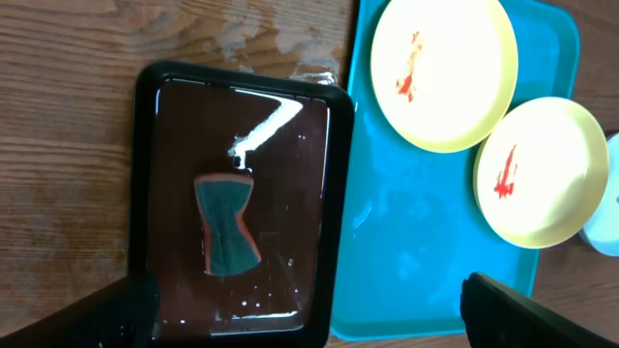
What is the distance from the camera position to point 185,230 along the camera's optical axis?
30.2 centimetres

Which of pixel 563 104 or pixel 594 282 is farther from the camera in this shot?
pixel 594 282

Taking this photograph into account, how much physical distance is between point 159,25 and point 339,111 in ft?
0.600

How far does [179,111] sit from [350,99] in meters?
0.160

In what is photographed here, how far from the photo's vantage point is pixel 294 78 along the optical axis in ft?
1.034

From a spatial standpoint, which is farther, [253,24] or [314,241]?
[314,241]

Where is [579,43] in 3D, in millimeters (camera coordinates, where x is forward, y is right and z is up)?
(391, 338, 166)

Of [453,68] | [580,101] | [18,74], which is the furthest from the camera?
[580,101]

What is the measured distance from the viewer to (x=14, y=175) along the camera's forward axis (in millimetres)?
260

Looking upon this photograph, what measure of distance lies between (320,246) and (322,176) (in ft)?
0.251

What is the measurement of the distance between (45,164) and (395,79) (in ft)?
1.115

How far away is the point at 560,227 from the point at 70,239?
0.578 m

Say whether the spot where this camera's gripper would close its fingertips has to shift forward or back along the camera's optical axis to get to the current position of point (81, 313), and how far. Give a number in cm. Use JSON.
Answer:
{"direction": "back", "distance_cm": 3.0}

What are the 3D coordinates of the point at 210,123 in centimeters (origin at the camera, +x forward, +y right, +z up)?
(29.5, -9.5, 4.9)

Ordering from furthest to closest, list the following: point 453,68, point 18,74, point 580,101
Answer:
point 580,101 → point 453,68 → point 18,74

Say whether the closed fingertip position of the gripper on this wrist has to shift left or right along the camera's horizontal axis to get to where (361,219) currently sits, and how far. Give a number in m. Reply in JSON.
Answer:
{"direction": "right", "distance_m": 0.058}

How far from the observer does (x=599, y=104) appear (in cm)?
43.5

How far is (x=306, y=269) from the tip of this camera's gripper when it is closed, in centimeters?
25.7

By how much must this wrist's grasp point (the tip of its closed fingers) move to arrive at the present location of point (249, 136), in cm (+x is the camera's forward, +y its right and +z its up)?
(21.2, -5.9, 7.1)

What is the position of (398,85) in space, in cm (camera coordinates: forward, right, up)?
(34.3, 9.6, 9.8)

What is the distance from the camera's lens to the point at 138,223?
29.0 centimetres

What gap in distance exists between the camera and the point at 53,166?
0.267 meters

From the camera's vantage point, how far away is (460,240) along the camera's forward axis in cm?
39.8

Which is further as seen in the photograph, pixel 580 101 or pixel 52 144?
pixel 580 101

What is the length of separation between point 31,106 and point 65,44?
0.192 ft

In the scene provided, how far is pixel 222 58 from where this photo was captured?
0.295m

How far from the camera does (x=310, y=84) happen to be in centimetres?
31.3
